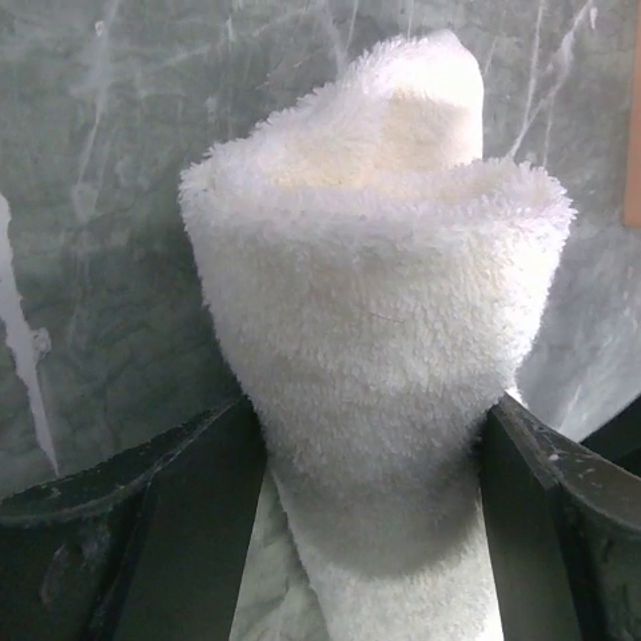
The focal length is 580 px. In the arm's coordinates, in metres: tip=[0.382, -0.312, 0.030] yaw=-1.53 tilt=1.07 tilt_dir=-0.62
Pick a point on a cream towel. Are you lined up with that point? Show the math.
Cream towel: at (377, 241)
Spot straight below the gripper: (309, 377)
Offset right in the picture ≈ -0.032 m, after correcting for the viewing angle (in raw pixels, the point is right of the landing spot)
Offset up in the picture ≈ 0.037 m
Picture right, in the arm's axes = (cos(yaw), sin(yaw)) = (cos(-1.53), sin(-1.53)) = (0.041, -0.999)
Picture up, in the arm's axes = (-sin(yaw), cos(yaw)) = (0.999, 0.041)
Move = offset right * picture right + offset up * picture up = -0.032 * (0.041, -0.999) + 0.037 * (0.999, 0.041) = (0.036, 0.033) m
New position = tip + move = (0.382, -0.312) + (0.036, 0.033) = (0.418, -0.279) m
Distance to move = sqrt(0.036^2 + 0.033^2) = 0.049 m
Lined up (within 0.02 m)? 0.049 >= 0.02, so no
